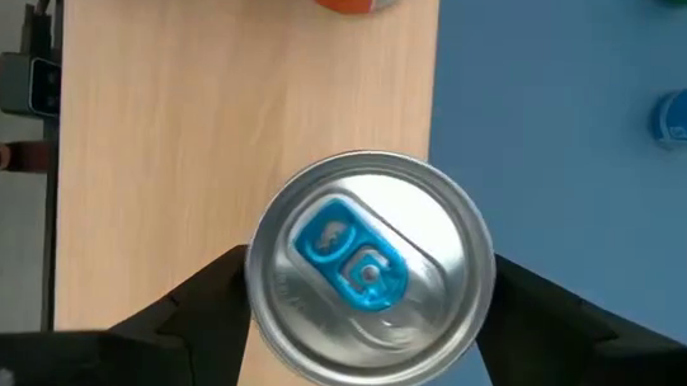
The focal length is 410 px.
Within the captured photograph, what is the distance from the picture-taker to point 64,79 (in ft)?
0.68

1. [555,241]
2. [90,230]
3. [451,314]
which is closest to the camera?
[451,314]

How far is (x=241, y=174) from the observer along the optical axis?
0.21 metres

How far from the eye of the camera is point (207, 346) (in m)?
0.07

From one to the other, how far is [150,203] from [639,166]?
38.2 cm

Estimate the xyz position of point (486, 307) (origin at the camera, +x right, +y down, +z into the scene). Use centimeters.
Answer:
(2.9, 2.3, 8.4)

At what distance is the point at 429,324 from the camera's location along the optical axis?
85mm

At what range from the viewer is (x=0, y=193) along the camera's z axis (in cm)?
113.6

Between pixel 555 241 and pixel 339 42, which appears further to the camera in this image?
pixel 555 241

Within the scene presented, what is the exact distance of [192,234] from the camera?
0.701ft

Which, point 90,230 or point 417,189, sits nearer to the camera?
point 417,189

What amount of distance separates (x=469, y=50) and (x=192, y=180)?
0.26m

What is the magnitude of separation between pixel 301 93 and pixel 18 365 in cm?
19.0

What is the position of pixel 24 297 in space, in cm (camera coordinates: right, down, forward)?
(-94.1, 30.9, 115.7)

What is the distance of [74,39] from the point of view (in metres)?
0.20

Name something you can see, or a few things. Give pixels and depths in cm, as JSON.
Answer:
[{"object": "silver-topped can", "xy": [367, 267], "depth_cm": 8.3}]

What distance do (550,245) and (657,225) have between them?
92 mm

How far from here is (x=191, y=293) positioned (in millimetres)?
74
